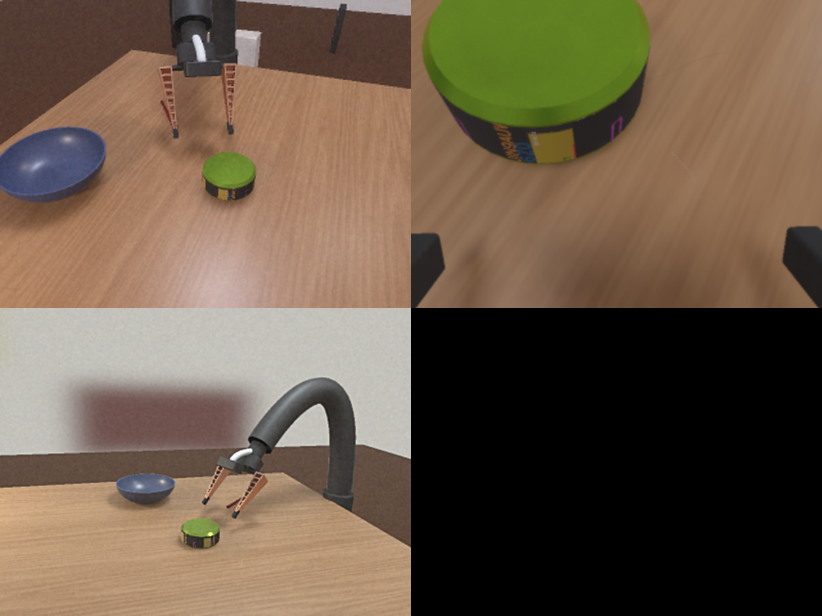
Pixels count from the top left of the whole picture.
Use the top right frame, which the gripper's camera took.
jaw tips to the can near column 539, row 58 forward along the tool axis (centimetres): 5
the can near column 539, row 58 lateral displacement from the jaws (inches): 1 left
